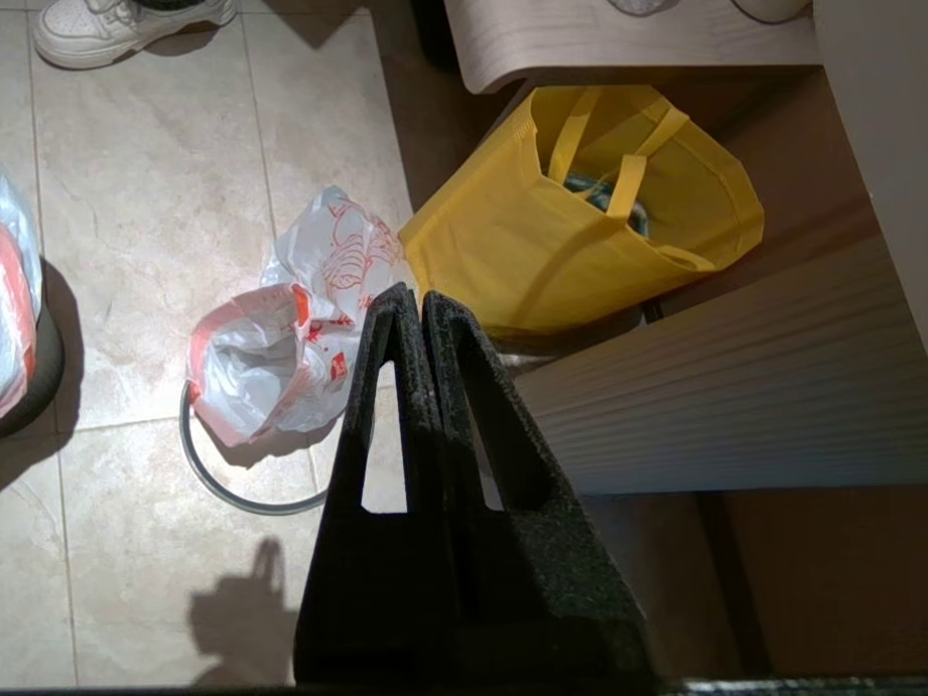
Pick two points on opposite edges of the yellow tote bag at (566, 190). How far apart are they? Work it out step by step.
Actual span ≈ 25.5 cm
Opposite edges: (528, 97), (616, 310)
Span in pixels = √((616 − 528)² + (310 − 97)²) = 230 px
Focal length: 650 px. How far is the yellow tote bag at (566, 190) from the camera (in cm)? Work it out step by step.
Depth = focal length × actual span / span in pixels = 650 × 25.5 / 230 = 72.1 cm
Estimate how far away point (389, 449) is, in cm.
88.9
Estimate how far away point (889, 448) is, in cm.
39.1
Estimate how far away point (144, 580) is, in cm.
77.9
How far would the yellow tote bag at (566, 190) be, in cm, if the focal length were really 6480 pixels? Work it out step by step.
Depth = focal length × actual span / span in pixels = 6480 × 25.5 / 230 = 718.4 cm
